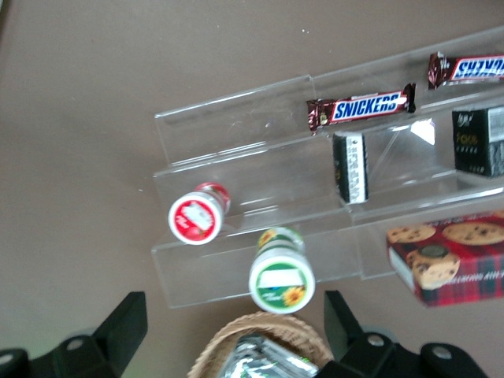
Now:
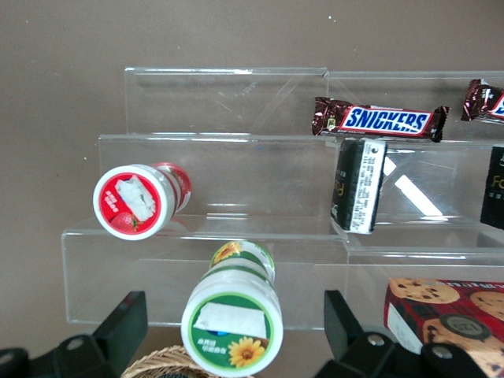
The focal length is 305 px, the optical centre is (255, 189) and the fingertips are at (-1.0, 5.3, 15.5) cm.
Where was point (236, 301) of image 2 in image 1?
[280, 266]
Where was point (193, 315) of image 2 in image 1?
[256, 281]
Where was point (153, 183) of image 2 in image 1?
[206, 203]
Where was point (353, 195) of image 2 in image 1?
[347, 177]
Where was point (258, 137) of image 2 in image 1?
[269, 147]
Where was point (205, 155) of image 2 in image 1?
[233, 170]
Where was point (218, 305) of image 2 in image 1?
[270, 271]
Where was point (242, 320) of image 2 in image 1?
[286, 277]
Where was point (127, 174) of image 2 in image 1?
[188, 201]
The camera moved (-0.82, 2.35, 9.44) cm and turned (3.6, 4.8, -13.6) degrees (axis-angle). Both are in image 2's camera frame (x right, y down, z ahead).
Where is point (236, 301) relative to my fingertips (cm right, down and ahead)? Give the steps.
In image 1: (280, 266)
Lens distortion: small
With the camera's turn undone = (280, 266) rotated by (-3.6, -4.8, 13.6) degrees = (233, 287)
Parallax in y = 287 - 301 = -14 px
Pixels from centre = 287 - 189 = 98 px
Depth = (focal length * move down - pixels from centre * move ahead) / parallax = (305 * 2.35 - 98 * 9.44) / (-14) = (716.75 - 925.12) / (-14) = -208.37 / (-14) = 14.9 cm
Right of the camera = (x - centre x) * depth / focal length = (236 - 255) * 14.9 / 305 = -0.9 cm
Down from the camera = (y - centre y) * depth / focal length = (301 - 189) * 14.9 / 305 = 5.5 cm
From the fingertips = (right, down, depth) - fingertips = (-0.9, 5.5, 14.9) - (-1.0, 5.3, 15.5) = (0.1, 0.2, -0.6) cm
Between the fingers? yes
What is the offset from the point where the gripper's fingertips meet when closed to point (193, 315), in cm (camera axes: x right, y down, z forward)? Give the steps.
In image 1: (256, 281)
Lens distortion: small
With the camera's turn undone = (256, 281) rotated by (-3.6, -4.8, 13.6) degrees = (206, 297)
Parallax in y = 297 - 315 = -18 px
Pixels from centre = 297 - 189 = 108 px
Depth = (focal length * move down - pixels from centre * move ahead) / parallax = (305 * 2.35 - 108 * 9.44) / (-18) = (716.75 - 1019.52) / (-18) = -302.77 / (-18) = 16.8 cm
Right of the camera = (x - centre x) * depth / focal length = (193 - 255) * 16.8 / 305 = -3.4 cm
Down from the camera = (y - centre y) * depth / focal length = (315 - 189) * 16.8 / 305 = 6.9 cm
From the fingertips = (right, down, depth) - fingertips = (-3.4, 6.9, 16.8) - (-1.0, 5.3, 15.5) = (-2.4, 1.6, 1.3) cm
Between the fingers? maybe
